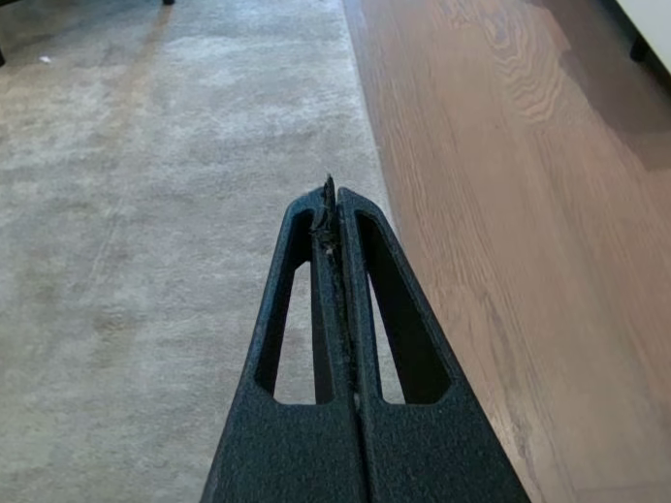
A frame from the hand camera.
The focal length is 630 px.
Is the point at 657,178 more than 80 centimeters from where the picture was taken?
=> yep
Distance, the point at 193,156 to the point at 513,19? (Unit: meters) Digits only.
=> 0.739
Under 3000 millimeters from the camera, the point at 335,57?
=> yep
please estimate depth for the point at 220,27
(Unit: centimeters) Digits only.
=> 133.6
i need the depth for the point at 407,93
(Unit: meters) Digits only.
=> 1.198
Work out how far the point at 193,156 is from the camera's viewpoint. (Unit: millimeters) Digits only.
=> 1100
